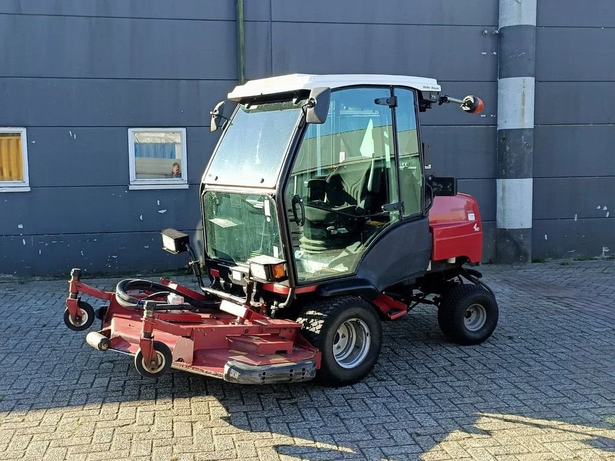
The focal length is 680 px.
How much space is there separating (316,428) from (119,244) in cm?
583

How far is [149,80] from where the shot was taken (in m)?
9.41

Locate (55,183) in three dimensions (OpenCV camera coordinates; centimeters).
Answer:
(-342, -63, 928)

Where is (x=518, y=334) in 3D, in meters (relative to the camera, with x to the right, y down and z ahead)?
(2.07, 1.02, 6.71)

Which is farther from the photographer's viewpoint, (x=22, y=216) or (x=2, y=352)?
(x=22, y=216)

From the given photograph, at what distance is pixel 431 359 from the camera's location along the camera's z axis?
19.3ft

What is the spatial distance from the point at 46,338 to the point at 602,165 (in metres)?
8.47

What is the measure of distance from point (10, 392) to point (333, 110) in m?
3.19

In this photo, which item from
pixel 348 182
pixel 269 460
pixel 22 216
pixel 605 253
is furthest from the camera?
pixel 605 253

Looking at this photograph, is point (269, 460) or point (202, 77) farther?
point (202, 77)

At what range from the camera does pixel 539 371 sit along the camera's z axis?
5.61 m

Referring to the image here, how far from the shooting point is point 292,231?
16.3 ft

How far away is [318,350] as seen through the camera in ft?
16.2

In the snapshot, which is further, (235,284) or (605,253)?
(605,253)

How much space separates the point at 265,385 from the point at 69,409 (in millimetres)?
1388

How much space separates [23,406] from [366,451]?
2.45 meters

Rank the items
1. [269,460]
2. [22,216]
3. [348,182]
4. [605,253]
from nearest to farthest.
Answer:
[269,460]
[348,182]
[22,216]
[605,253]

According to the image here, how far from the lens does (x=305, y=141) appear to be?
501 centimetres

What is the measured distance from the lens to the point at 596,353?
20.1 ft

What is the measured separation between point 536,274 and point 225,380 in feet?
21.5

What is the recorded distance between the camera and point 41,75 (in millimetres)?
9133

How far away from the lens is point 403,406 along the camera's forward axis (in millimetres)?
4840

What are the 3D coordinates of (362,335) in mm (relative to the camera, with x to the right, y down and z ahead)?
(426, 812, 5305)
